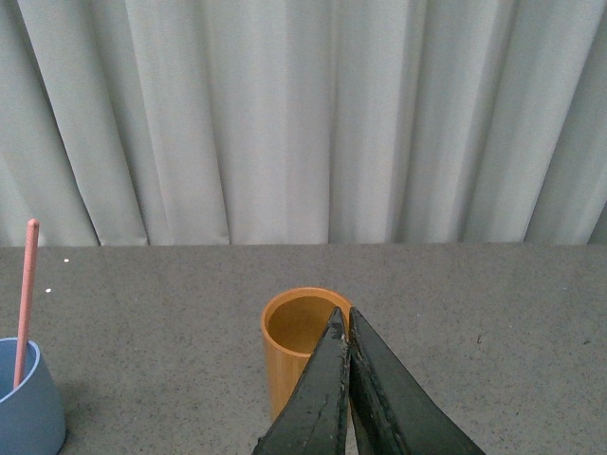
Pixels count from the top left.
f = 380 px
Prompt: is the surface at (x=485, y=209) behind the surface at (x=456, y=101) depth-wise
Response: yes

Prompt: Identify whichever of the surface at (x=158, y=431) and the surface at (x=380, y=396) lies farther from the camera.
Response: the surface at (x=158, y=431)

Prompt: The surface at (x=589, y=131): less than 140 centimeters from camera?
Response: yes

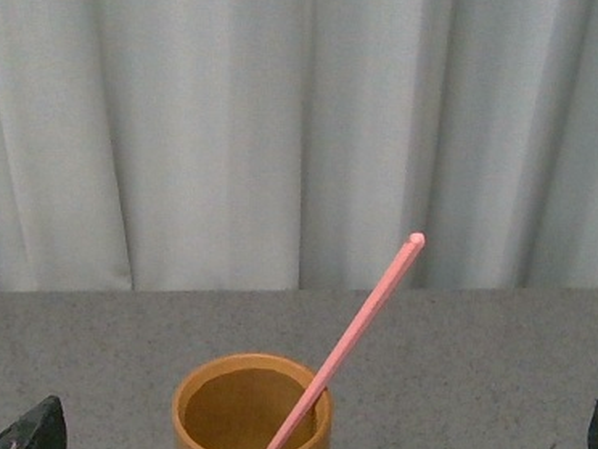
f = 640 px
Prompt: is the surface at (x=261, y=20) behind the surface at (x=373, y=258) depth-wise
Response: no

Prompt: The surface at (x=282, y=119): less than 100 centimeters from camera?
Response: yes

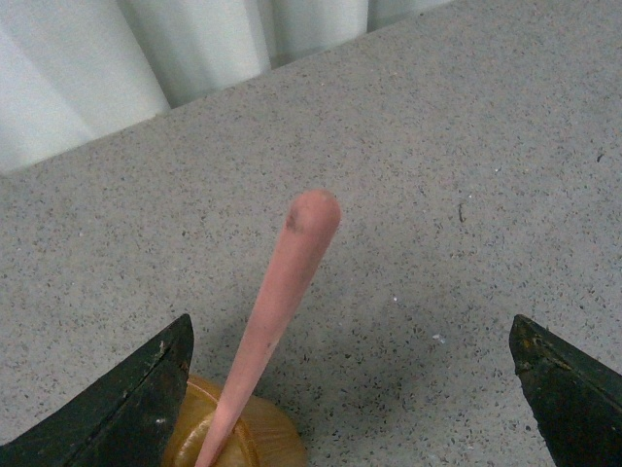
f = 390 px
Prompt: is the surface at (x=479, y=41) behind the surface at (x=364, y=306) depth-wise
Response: yes

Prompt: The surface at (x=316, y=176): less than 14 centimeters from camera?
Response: no

